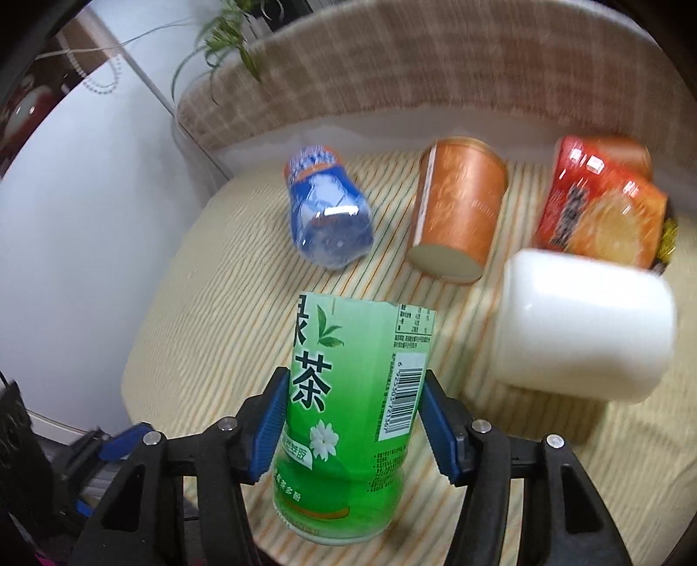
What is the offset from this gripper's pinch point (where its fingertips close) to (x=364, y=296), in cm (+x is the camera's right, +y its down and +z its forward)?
(1.0, -4.0, 7.8)

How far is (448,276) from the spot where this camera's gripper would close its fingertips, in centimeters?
10.1

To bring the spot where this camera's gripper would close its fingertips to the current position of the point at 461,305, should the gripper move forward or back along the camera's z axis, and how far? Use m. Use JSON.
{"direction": "forward", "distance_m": 0.048}

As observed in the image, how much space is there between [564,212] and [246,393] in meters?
0.261

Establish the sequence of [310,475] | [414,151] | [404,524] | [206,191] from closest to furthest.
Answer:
[310,475] → [404,524] → [414,151] → [206,191]

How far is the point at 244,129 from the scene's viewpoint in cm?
33.7

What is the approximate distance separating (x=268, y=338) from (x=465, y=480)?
18.8cm

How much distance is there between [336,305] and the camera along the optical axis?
3.41 inches

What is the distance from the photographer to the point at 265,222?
0.995ft

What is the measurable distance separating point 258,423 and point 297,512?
4.7 cm

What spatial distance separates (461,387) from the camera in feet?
0.502

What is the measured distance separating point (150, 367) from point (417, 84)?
453mm

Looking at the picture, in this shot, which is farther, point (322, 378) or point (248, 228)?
point (248, 228)

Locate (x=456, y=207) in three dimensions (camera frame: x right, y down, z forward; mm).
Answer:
(64, -57, 147)

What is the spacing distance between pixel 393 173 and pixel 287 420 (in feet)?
0.872

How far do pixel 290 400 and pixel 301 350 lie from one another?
0.021 meters

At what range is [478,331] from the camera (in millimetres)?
165

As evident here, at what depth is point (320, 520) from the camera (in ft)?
0.258

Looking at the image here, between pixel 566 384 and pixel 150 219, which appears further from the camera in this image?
pixel 150 219

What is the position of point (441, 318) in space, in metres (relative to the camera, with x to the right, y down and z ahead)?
(0.063, 0.011, 0.178)

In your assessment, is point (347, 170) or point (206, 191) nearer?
point (347, 170)

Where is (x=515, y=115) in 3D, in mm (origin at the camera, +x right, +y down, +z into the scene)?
(154, -173, 168)

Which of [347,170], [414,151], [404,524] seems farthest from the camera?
[347,170]

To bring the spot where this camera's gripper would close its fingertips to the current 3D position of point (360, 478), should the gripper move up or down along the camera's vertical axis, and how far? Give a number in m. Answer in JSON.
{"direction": "down", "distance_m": 0.028}

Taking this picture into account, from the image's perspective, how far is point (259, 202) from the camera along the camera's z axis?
1.110 feet

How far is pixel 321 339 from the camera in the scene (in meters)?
0.088

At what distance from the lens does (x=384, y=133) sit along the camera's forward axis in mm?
268
